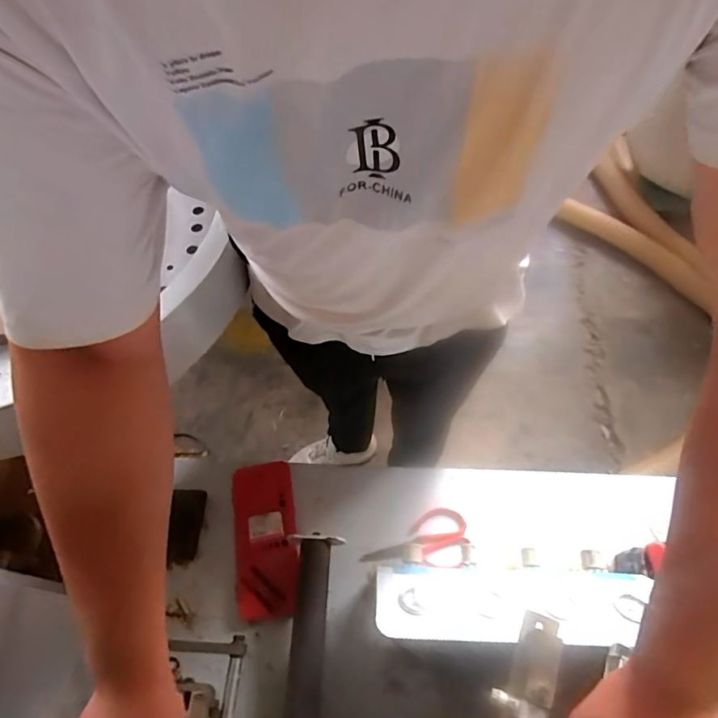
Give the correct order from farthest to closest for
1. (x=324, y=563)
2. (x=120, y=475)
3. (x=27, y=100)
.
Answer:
(x=324, y=563) > (x=120, y=475) > (x=27, y=100)

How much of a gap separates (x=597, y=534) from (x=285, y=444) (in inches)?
37.05

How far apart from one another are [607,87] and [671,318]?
1836 mm

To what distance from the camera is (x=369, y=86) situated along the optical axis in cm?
23.8

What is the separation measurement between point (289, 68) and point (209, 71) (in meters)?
0.036

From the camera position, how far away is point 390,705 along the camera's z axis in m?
0.702

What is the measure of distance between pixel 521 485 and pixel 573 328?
1051 millimetres

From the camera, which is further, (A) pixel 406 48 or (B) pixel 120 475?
(B) pixel 120 475

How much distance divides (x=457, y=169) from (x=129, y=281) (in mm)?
210

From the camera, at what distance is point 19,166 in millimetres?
252

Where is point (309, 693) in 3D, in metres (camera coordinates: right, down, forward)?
(-0.065, 0.434, 0.643)

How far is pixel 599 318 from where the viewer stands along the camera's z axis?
1.765 meters

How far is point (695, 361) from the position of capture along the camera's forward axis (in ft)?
5.491

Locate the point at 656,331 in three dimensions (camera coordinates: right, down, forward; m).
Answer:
(1.047, -0.095, 1.745)

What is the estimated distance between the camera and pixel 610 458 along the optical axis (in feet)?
4.829

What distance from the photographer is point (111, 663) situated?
350 mm

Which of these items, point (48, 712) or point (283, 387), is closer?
point (48, 712)

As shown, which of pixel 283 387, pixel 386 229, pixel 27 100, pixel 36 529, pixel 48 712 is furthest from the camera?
pixel 283 387

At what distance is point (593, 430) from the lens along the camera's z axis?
5.008 ft

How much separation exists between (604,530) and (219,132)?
811mm

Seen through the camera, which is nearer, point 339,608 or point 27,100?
point 27,100

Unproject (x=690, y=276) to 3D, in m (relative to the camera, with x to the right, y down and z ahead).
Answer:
(1.170, -0.293, 1.750)

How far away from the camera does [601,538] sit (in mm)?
785
